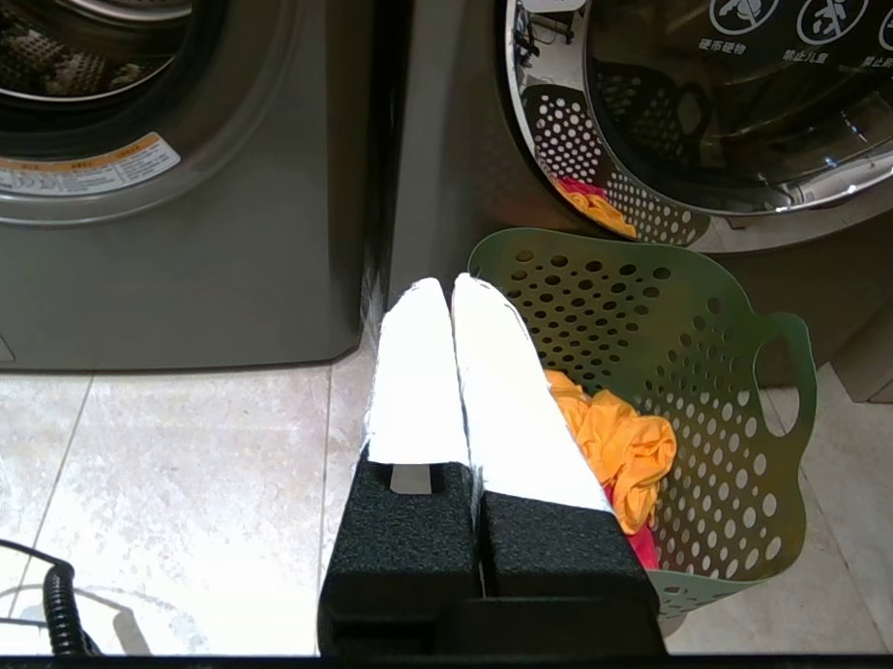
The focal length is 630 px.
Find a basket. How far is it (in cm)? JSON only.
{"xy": [704, 360], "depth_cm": 68.5}
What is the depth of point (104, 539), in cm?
73.5
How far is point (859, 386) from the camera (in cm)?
93.5
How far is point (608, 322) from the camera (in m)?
0.767
